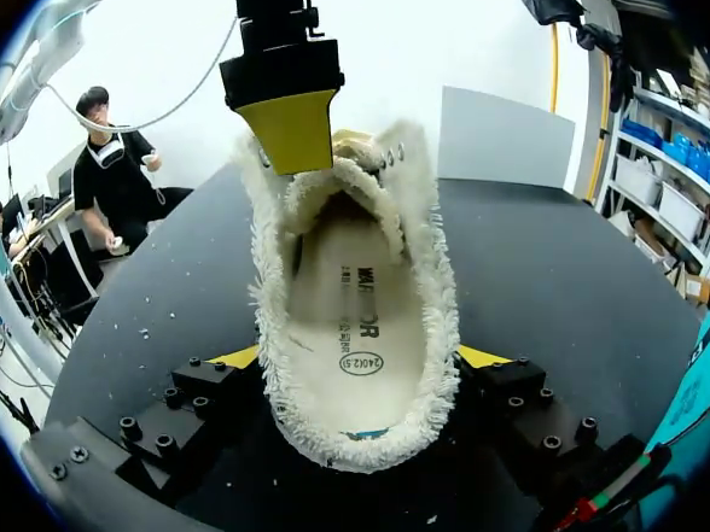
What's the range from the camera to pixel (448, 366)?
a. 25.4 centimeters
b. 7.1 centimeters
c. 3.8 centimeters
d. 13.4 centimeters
b.
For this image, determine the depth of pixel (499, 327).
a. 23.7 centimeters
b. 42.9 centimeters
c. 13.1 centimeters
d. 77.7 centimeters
c.
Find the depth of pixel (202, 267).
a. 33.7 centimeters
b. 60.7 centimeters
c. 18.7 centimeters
c.
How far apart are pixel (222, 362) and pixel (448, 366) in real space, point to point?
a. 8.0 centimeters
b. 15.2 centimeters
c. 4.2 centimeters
a.
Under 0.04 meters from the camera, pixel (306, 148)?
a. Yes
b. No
b.
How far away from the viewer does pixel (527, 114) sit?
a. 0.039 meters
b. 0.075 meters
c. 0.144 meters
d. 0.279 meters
d.
